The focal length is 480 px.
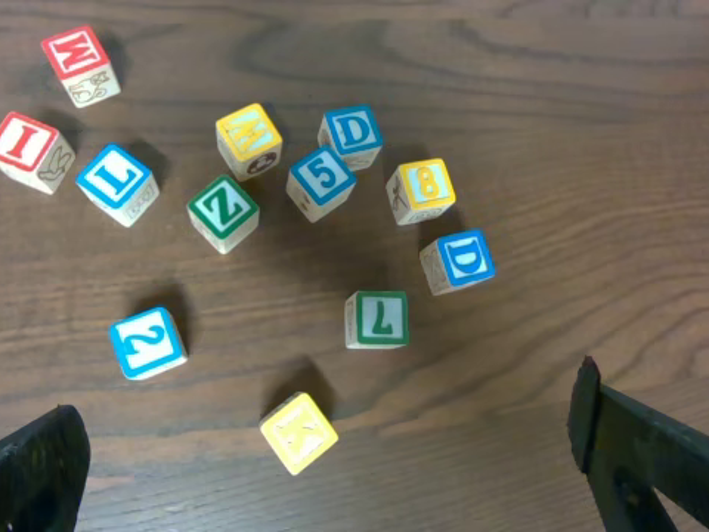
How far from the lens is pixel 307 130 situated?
32.4 cm

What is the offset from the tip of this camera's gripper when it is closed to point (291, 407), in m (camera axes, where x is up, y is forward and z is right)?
(-0.039, 0.154, -0.026)

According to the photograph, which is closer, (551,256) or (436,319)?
(436,319)

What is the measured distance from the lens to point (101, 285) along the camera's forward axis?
0.27 meters

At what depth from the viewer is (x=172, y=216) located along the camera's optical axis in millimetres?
289

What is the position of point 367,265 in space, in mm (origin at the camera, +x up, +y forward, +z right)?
(1, 311, 7)

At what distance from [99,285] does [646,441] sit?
27.3 centimetres

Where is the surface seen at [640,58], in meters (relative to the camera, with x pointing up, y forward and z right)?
(0.173, 0.413, 0.237)

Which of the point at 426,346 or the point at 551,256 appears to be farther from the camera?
the point at 551,256

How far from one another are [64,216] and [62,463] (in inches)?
9.25

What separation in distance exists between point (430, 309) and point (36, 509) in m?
0.26

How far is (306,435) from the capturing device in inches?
9.78

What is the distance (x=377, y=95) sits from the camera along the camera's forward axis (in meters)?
0.34

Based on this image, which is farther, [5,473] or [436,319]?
[436,319]

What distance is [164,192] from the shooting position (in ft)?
0.95

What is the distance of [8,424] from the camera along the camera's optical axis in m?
0.24

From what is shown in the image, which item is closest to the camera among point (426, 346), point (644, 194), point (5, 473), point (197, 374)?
point (5, 473)

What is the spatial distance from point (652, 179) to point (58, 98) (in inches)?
16.87

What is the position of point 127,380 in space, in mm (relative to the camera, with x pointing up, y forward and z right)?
(-65, 261, -128)

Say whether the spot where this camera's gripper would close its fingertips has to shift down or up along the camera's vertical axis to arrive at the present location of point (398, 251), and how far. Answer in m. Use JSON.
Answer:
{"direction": "up", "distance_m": 0.044}

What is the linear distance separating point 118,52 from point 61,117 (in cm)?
5.9

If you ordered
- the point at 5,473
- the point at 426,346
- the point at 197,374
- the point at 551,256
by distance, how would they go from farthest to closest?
the point at 551,256 > the point at 426,346 > the point at 197,374 > the point at 5,473

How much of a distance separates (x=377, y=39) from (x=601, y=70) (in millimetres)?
188

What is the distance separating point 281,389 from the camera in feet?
0.92

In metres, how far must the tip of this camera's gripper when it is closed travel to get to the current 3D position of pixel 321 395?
0.19

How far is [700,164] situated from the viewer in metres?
0.40

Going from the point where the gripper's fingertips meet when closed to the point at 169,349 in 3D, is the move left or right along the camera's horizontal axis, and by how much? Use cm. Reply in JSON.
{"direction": "left", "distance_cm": 8.9}
